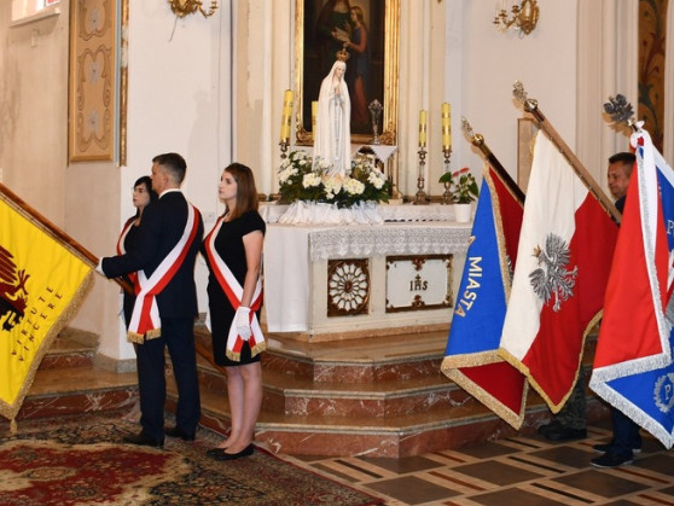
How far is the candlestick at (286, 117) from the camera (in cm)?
812.5
